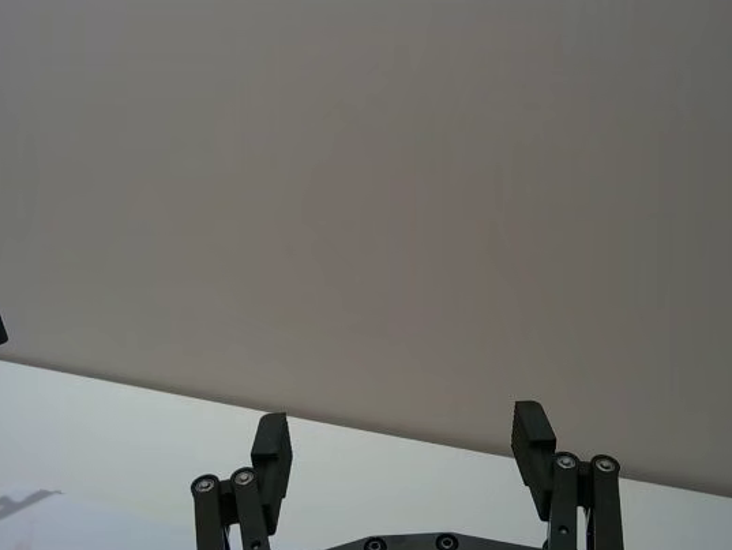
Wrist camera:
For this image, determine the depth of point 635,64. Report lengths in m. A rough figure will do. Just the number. 0.32
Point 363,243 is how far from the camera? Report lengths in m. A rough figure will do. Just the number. 0.42
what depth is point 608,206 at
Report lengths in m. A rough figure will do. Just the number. 0.37
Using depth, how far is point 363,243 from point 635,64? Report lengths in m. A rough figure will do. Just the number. 0.22
